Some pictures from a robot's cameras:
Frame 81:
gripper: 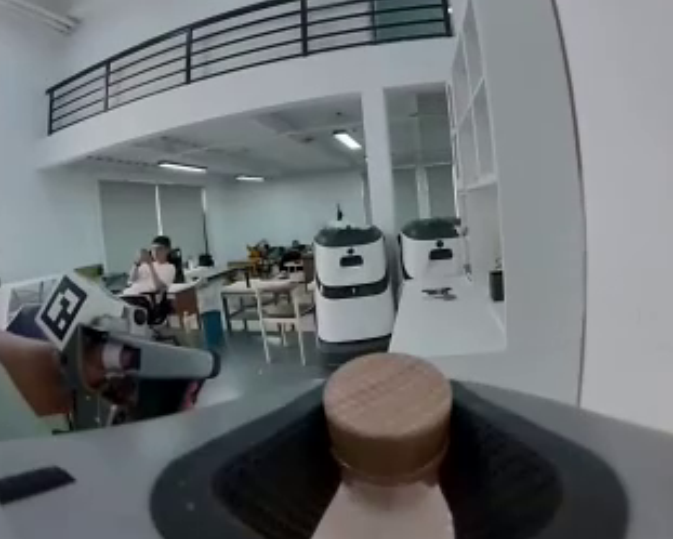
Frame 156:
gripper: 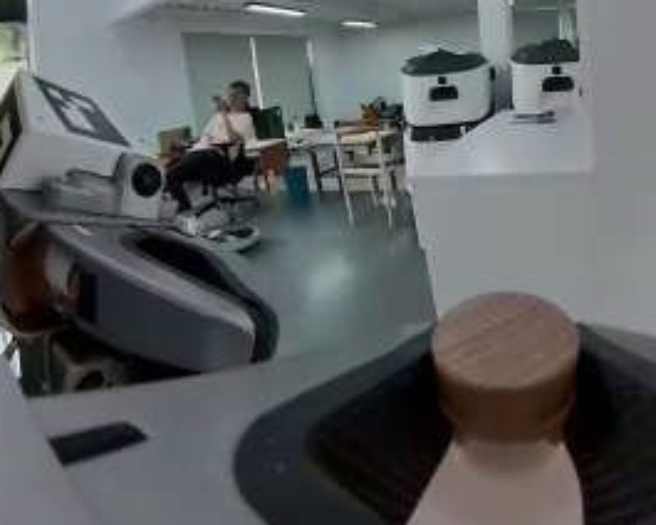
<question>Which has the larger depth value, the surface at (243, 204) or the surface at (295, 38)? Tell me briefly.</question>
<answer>The surface at (295, 38) is deeper.</answer>
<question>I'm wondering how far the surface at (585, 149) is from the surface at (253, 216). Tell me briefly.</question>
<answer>Straight line: 3197 mm.</answer>
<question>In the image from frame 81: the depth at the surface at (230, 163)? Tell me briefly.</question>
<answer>Maybe 5944 mm.</answer>
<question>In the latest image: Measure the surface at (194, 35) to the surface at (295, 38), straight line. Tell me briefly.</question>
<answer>Approximately 1837 mm.</answer>
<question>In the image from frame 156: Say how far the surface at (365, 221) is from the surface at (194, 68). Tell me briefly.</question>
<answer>Just about 5096 mm.</answer>
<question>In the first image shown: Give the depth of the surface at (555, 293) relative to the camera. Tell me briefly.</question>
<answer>It's about 827 mm away.</answer>
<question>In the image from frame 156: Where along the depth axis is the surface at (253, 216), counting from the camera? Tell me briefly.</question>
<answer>Maybe 3577 mm.</answer>
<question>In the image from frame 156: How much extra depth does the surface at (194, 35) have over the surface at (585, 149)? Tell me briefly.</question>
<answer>by 5415 mm</answer>
